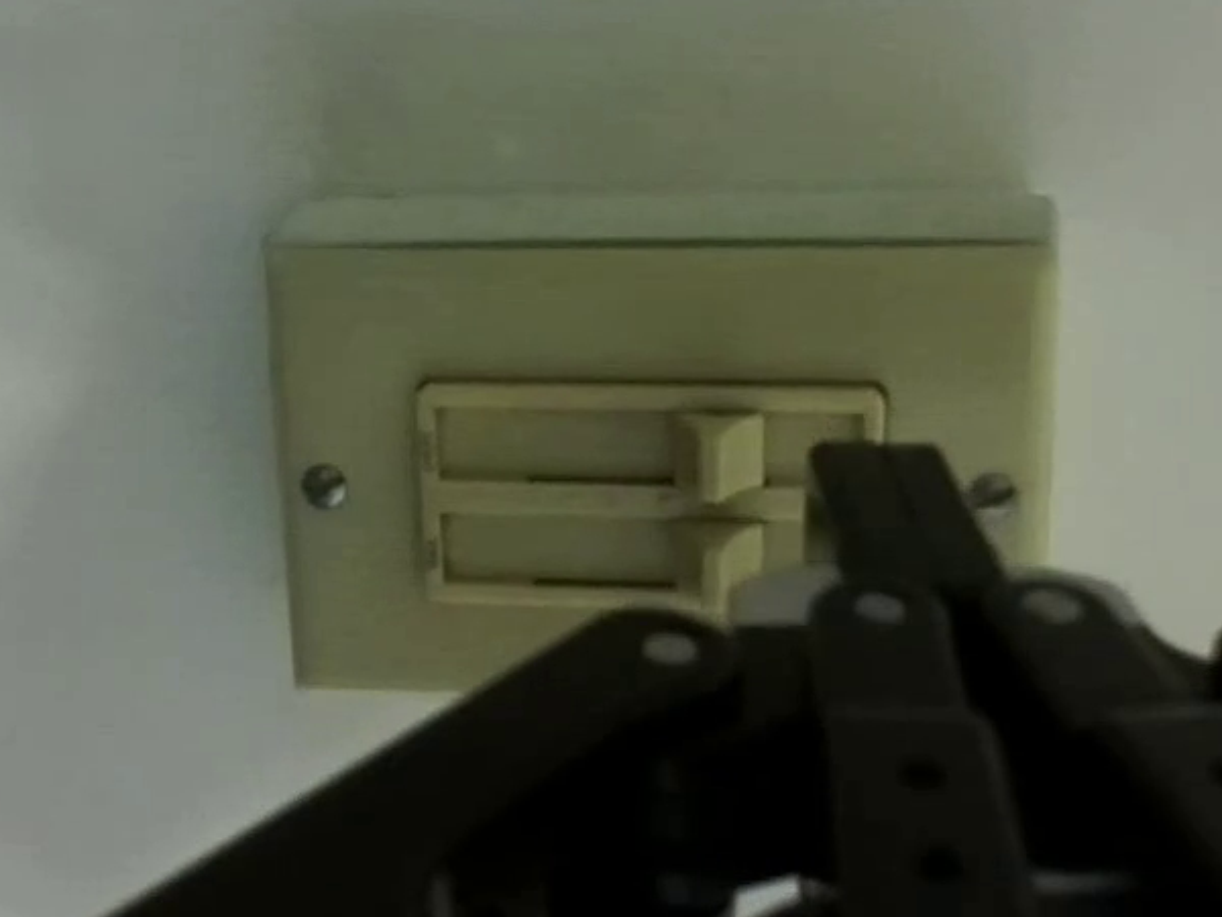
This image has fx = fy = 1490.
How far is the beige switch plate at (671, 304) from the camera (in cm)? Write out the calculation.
True span ≈ 11.0 cm
Edges: (280, 445), (1048, 435)
Apparent span = √((1048 − 280)² + (445 − 435)²) = 768 px
Distance from the camera = focal length × true span / apparent span = 1490 × 11.0 / 768 = 21.3 cm
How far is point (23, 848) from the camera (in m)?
0.296
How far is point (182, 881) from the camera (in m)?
0.094
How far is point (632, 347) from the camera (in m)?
0.210
